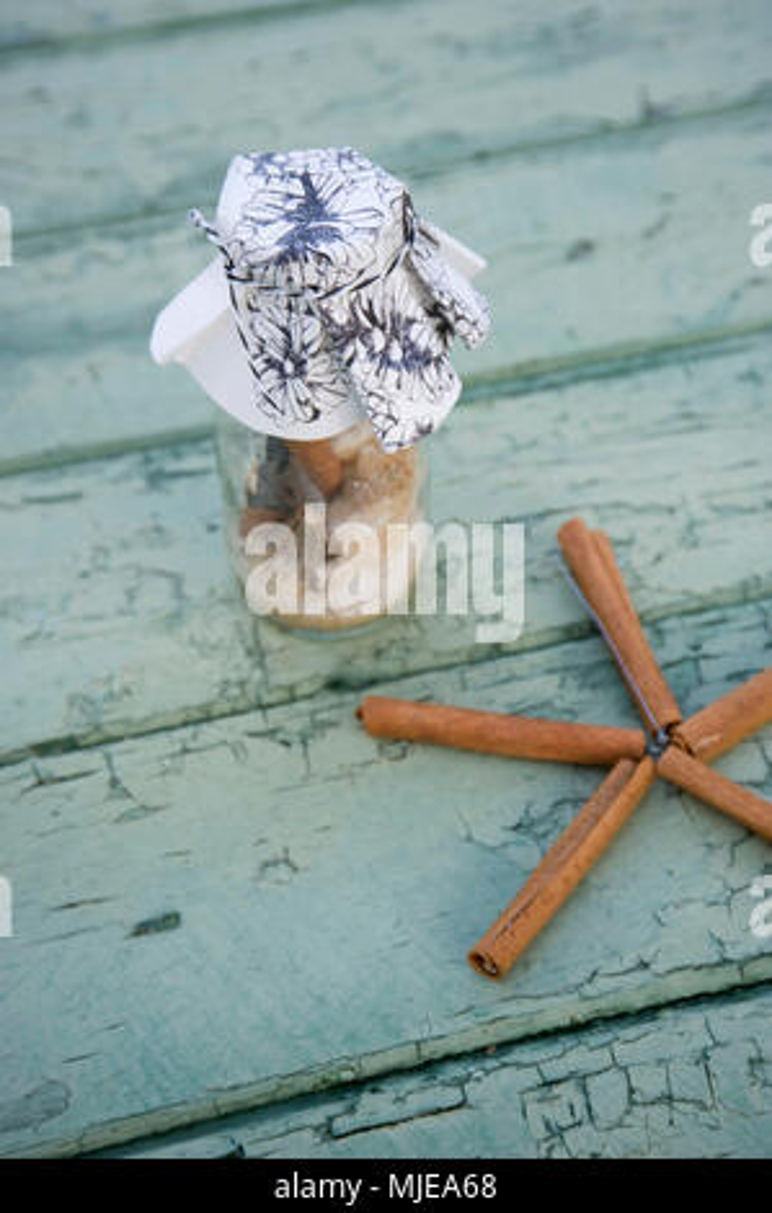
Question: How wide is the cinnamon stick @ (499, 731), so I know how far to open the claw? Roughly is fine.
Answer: 1 cm

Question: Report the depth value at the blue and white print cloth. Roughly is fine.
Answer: 45 cm

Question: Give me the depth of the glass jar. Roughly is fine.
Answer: 52 cm

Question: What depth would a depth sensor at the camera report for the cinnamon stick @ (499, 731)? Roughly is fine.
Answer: 52 cm

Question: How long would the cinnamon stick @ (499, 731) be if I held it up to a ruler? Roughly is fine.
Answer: 8 cm

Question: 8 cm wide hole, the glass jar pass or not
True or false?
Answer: true

